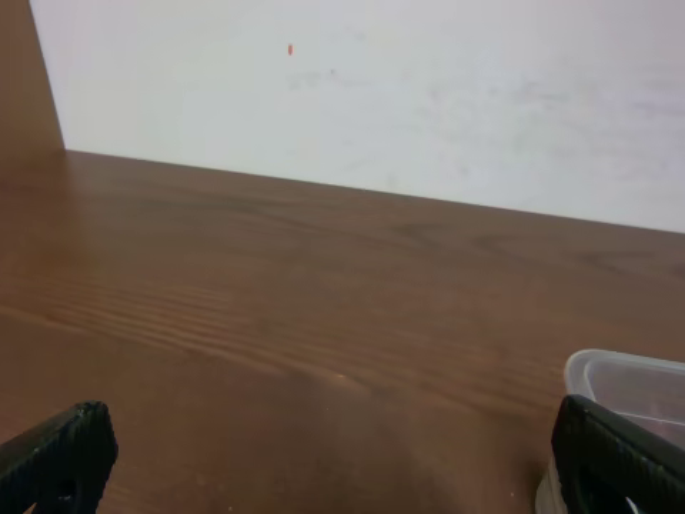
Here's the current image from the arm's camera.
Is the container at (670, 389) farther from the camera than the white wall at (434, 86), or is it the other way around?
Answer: I think the white wall.
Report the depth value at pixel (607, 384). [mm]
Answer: Looks like 216 mm.
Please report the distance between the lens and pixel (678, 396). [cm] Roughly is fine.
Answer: Somewhere near 21 cm.
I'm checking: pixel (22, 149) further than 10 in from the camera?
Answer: Yep.
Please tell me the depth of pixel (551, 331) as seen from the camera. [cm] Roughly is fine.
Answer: Roughly 39 cm from the viewpoint.
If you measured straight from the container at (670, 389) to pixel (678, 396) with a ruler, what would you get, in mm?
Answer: It comes to 6 mm.
